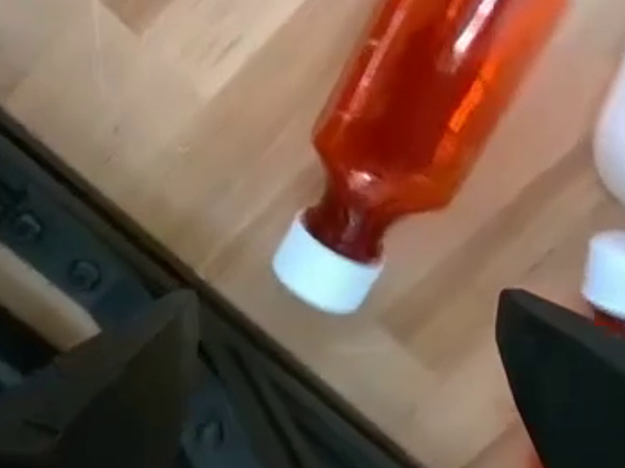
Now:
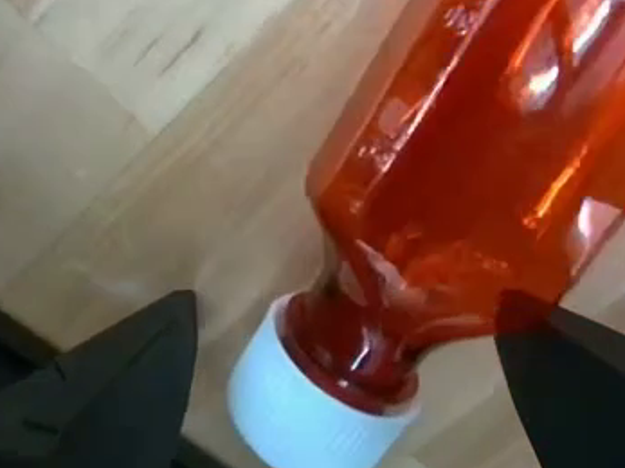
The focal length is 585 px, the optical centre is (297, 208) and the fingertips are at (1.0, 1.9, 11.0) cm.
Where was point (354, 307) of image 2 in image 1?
[342, 202]
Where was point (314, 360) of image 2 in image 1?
[323, 237]
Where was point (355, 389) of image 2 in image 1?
[347, 250]
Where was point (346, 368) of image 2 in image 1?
[340, 238]
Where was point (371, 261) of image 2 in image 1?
[348, 172]
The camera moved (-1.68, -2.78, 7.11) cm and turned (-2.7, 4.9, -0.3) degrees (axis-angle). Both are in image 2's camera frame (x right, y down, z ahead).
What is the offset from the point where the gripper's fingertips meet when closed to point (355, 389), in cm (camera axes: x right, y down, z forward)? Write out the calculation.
In image 1: (347, 250)
Lens distortion: small
With the camera's turn undone = (347, 250) rotated by (2.7, -4.9, 0.3) degrees = (297, 222)
Disparity in y = 222 - 389 = -167 px
Pixels from centre = 222 - 208 = 14 px
Depth = (focal length · move down - pixels from centre · move ahead) / disparity = (585 · (-2.78) - 14 · 7.11) / (-167) = (-1626.3 - 99.54) / (-167) = -1725.84 / (-167) = 10.3 cm
Right of the camera = (x - centre x) · depth / focal length = (355 - 297) · 10.3 / 585 = 1.0 cm
Down from the camera = (y - centre y) · depth / focal length = (389 - 208) · 10.3 / 585 = 3.2 cm
Offset = (right, down, depth) - fingertips = (1.0, 3.2, 10.3) - (1.0, 1.9, 11.0) = (0.0, 1.3, -0.7) cm
Between the fingers? maybe
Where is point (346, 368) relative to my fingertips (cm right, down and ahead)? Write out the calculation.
In image 1: (340, 238)
Lens distortion: small
With the camera's turn undone = (340, 238) rotated by (2.7, -4.9, 0.3) degrees = (290, 210)
Disparity in y = 210 - 368 = -158 px
Pixels from centre = 210 - 208 = 2 px
Depth = (focal length · move down - pixels from centre · move ahead) / disparity = (585 · (-2.78) - 2 · 7.11) / (-158) = (-1626.3 - 14.22) / (-158) = -1640.52 / (-158) = 10.4 cm
Right of the camera = (x - centre x) · depth / focal length = (346 - 297) · 10.4 / 585 = 0.9 cm
Down from the camera = (y - centre y) · depth / focal length = (368 - 208) · 10.4 / 585 = 2.8 cm
Offset = (right, down, depth) - fingertips = (0.9, 2.8, 10.4) - (1.0, 1.9, 11.0) = (-0.1, 0.9, -0.6) cm
Between the fingers? yes
